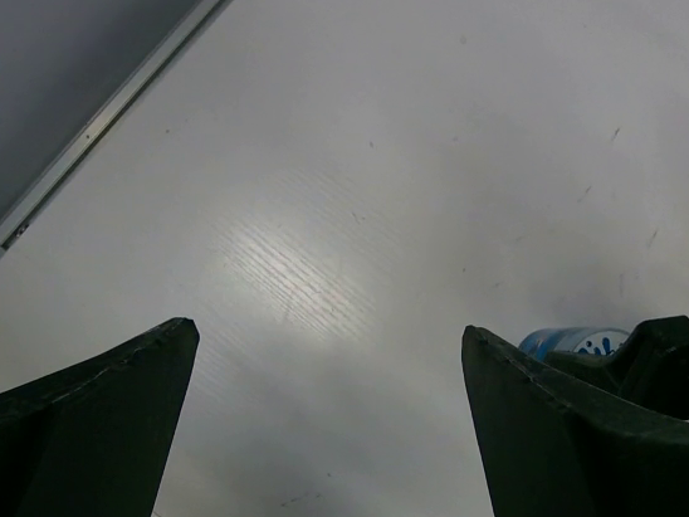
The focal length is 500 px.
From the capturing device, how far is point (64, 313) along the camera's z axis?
1.091 feet

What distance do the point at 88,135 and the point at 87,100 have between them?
0.040 meters

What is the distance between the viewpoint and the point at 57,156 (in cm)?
37.0

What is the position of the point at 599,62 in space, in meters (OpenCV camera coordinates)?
(0.206, -0.158, 0.402)

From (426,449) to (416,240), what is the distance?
0.150 meters

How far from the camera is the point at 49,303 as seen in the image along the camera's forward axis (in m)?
0.333

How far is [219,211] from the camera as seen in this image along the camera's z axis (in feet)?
1.159

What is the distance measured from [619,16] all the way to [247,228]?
0.349m

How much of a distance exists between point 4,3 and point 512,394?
347 millimetres

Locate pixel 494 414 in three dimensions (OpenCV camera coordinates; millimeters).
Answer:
(36, 37, 115)

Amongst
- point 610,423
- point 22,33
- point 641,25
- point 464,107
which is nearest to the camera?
point 610,423

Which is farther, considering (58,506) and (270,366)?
(270,366)

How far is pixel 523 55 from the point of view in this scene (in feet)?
1.298

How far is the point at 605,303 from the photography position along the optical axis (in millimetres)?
372

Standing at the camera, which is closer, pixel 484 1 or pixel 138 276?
pixel 138 276

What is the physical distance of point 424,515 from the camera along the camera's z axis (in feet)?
1.103

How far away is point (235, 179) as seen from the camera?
358 millimetres

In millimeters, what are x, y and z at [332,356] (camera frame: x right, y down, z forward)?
(-8, 69, 346)

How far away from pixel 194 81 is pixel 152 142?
0.055 m

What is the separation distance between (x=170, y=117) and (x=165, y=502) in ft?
0.877

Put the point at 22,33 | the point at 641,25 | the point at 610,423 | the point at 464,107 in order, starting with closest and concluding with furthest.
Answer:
the point at 610,423 → the point at 22,33 → the point at 464,107 → the point at 641,25

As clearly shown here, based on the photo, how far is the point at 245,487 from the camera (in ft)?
1.075

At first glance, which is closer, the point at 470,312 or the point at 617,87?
the point at 470,312
